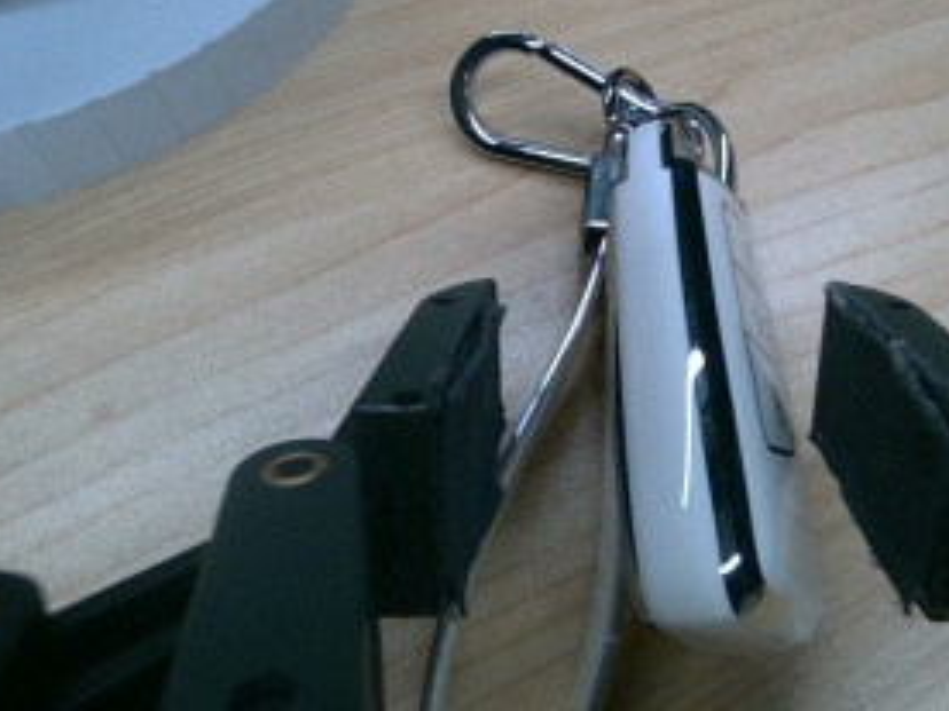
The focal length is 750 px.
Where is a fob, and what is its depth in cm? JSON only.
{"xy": [723, 561], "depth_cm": 6.9}
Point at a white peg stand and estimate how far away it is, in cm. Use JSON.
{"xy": [70, 49], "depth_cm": 12.2}
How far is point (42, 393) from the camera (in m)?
0.108
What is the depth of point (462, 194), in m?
0.132
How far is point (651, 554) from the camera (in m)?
0.071
